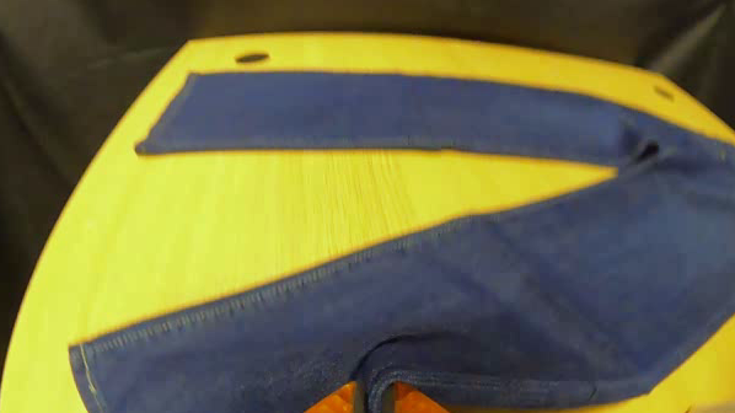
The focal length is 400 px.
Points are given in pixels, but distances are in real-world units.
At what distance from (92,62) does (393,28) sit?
0.600 m

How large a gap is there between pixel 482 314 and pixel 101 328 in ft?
0.767

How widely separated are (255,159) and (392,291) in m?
0.189

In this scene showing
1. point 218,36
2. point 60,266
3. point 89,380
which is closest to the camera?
point 89,380

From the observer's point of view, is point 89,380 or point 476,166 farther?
point 476,166

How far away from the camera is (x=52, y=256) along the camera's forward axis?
23.1 cm

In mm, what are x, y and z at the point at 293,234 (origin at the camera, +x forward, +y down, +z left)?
(265, 21, 51)

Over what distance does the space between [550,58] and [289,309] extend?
0.730 meters

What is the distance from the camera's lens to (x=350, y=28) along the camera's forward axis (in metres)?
0.674

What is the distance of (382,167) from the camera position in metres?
0.332

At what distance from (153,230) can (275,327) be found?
0.445 ft

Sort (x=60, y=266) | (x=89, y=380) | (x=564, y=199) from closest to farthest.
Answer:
(x=89, y=380) → (x=60, y=266) → (x=564, y=199)

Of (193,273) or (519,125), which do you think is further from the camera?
(519,125)

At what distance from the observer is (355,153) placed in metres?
0.349

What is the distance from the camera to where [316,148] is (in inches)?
13.73

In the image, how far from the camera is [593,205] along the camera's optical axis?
304 millimetres

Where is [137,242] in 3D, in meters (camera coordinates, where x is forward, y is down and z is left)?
(0.252, 0.027, 0.169)

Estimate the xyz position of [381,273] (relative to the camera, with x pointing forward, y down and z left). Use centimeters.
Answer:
(23.9, 4.7, -0.9)

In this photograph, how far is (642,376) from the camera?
0.577 feet

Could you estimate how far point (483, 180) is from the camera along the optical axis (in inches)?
12.80

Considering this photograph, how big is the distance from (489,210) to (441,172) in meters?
0.062

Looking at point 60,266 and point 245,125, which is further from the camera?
point 245,125

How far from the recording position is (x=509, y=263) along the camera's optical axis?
0.248 metres
